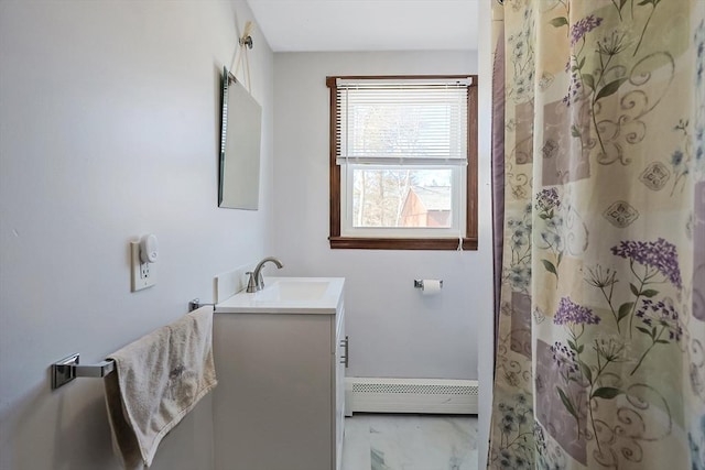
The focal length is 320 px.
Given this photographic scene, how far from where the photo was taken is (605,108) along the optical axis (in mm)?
526

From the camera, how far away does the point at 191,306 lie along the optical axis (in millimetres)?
1101

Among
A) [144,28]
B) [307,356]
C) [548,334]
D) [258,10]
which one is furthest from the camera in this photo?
[258,10]

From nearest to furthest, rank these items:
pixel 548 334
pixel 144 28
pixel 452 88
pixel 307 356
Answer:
pixel 548 334, pixel 144 28, pixel 307 356, pixel 452 88

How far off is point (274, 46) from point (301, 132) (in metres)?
0.55

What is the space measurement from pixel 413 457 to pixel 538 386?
1392 mm

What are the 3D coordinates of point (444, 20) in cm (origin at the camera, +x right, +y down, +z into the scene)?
(51, -119, 180)

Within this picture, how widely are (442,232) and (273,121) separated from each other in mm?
1334

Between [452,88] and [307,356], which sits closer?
[307,356]

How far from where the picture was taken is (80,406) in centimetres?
68

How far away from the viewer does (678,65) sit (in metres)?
0.46

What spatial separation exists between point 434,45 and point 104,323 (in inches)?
86.5

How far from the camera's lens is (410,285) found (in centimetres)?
213

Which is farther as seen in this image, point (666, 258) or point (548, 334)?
point (548, 334)

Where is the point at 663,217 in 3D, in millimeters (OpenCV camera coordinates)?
(464, -26, 483)

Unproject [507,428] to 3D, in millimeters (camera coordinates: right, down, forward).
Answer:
(388, 486, 812)

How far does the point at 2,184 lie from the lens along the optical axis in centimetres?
52

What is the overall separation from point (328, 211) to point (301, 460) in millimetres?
1374

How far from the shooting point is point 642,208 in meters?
0.50

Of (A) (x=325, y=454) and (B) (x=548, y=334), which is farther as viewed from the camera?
(A) (x=325, y=454)

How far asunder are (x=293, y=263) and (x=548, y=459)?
1745 mm

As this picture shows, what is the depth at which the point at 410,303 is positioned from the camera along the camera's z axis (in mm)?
2141

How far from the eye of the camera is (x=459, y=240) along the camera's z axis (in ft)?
6.85
